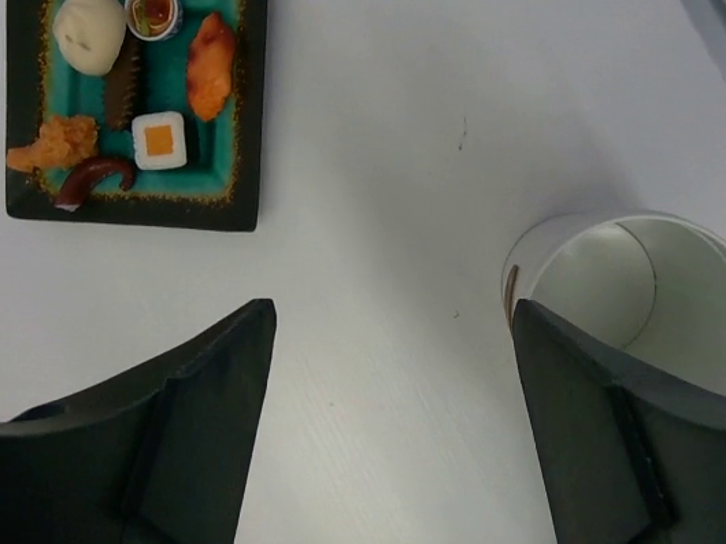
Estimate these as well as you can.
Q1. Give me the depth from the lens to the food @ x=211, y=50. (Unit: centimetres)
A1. Roughly 37.9 cm from the viewpoint.

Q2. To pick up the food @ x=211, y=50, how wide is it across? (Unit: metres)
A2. 0.031 m

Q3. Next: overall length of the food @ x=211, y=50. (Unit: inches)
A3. I make the food @ x=211, y=50 about 3.0 in.

